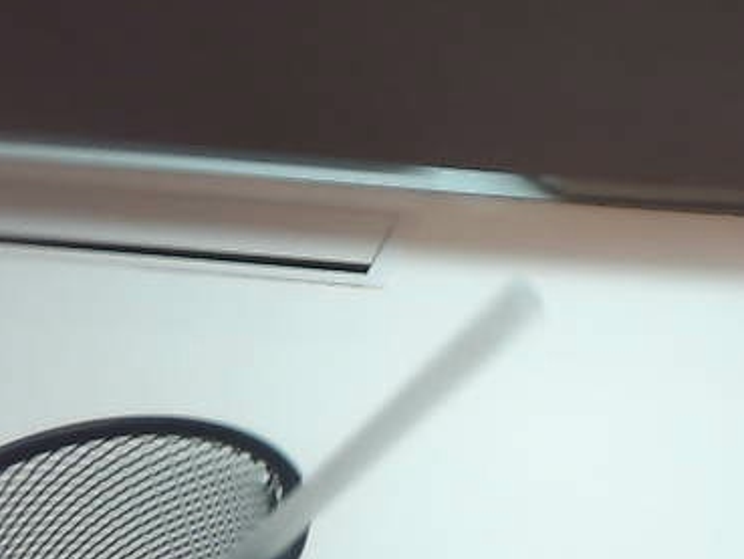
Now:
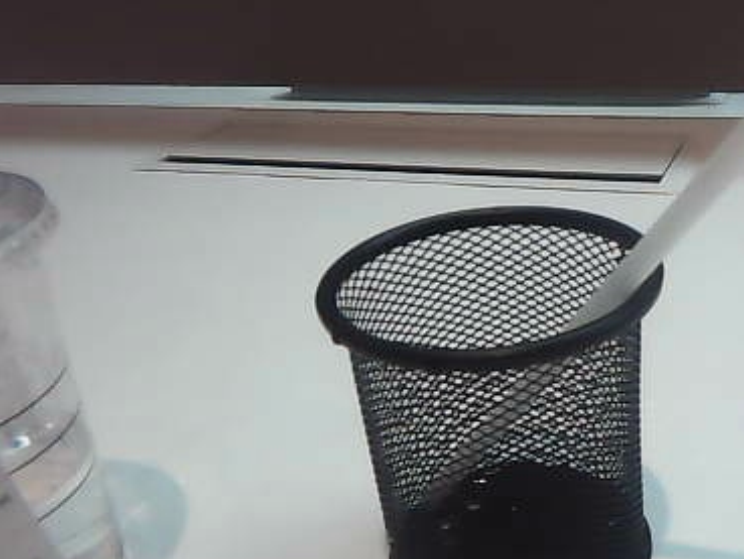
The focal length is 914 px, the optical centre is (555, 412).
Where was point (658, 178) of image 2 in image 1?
[365, 268]
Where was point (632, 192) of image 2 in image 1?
[336, 285]
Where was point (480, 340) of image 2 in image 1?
[116, 555]
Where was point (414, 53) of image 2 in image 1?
[89, 105]
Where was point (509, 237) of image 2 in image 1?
[140, 448]
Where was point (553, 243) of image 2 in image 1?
[194, 456]
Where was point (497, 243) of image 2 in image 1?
[125, 456]
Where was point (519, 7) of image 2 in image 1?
[209, 65]
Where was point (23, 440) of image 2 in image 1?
out of view
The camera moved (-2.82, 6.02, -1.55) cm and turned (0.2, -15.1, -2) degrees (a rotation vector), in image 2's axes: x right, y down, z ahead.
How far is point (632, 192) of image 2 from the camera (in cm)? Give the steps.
Match in image 1: (336, 285)
Lens distortion: small
Without the rotation = (336, 285) rotated by (-0.2, 15.1, 2) degrees = (585, 288)
Shift in y = 288 - 192 = 96 px
Pixels from centre = 288 - 412 = -124 px
Depth = (focal length × move down - pixels from centre × move ahead) / shift = (914 × 6.02 - (-124) × (-1.55)) / 96 = (5502.28 - 192.2) / 96 = 5310.08 / 96 = 55.3 cm
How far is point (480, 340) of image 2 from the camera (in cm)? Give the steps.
Match in image 1: (116, 555)
Lens distortion: small
Without the rotation = (116, 555) rotated by (-0.2, 15.1, 2) degrees = (380, 536)
Shift in y = 536 - 340 = 196 px
Pixels from centre = 536 - 412 = 124 px
Depth = (focal length × move down - pixels from centre × move ahead) / shift = (914 × 6.02 - 124 × (-1.55)) / 196 = (5502.28 - (-192.2)) / 196 = 5694.48 / 196 = 29.1 cm
